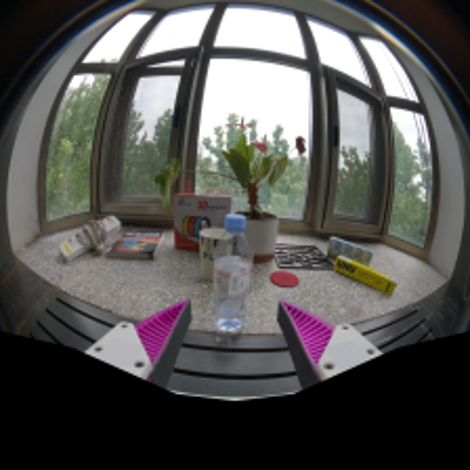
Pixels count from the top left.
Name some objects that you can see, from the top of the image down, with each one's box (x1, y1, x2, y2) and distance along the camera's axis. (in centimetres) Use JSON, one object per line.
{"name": "potted plant", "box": [155, 120, 304, 262], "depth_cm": 63.5}
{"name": "red and white box", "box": [174, 193, 231, 252], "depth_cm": 65.3}
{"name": "clear plastic water bottle", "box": [214, 214, 254, 334], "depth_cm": 27.2}
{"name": "white cup", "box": [199, 227, 231, 281], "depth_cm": 45.8}
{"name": "book", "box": [105, 231, 164, 260], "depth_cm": 61.5}
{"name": "blue patterned box", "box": [327, 237, 373, 266], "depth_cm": 66.8}
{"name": "black lattice mat", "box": [275, 243, 334, 271], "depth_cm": 70.9}
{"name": "yellow glue box", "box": [334, 256, 397, 296], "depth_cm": 55.5}
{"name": "red coaster", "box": [271, 271, 300, 287], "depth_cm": 53.0}

